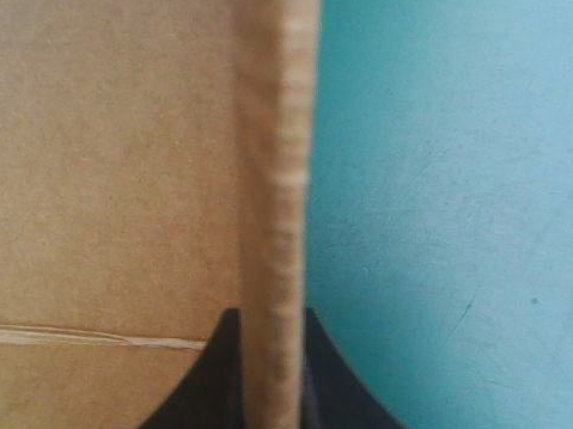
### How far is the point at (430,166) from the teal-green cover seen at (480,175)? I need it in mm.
32 millimeters

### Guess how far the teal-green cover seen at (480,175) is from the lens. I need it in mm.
395 millimeters

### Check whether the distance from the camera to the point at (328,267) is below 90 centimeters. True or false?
true

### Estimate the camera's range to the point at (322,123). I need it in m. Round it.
0.43 meters

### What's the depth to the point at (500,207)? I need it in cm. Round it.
39 centimeters

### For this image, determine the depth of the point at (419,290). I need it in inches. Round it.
15 inches

